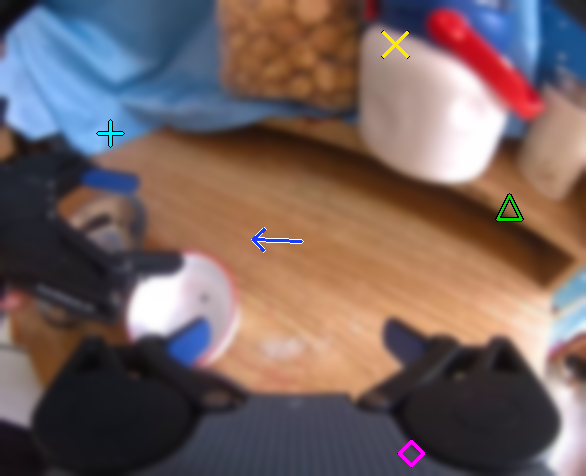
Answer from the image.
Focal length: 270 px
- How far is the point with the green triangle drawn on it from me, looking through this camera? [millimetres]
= 166
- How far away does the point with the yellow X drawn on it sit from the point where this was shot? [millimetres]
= 114
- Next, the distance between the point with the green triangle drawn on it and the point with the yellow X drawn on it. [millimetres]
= 150
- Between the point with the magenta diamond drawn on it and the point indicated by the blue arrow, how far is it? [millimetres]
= 226
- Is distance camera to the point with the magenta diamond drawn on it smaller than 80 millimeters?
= yes
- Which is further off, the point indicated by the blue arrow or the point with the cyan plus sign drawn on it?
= point with the cyan plus sign drawn on it
